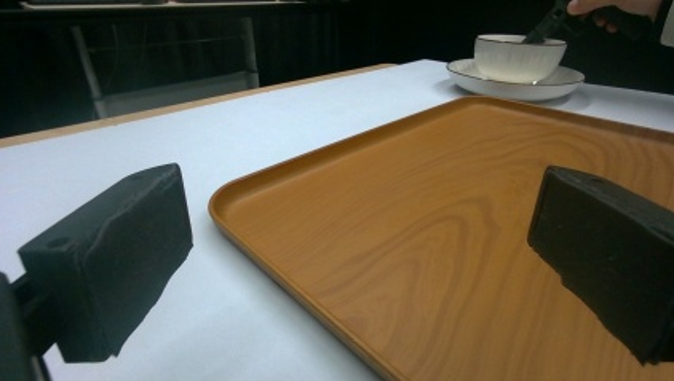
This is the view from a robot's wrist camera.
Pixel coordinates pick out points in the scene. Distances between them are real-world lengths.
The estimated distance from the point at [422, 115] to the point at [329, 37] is 112.9 centimeters.
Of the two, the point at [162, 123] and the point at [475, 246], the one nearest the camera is the point at [475, 246].
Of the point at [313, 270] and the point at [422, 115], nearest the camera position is the point at [313, 270].
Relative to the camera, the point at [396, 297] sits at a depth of 16.5 centimeters.
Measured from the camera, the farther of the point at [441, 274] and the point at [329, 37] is the point at [329, 37].
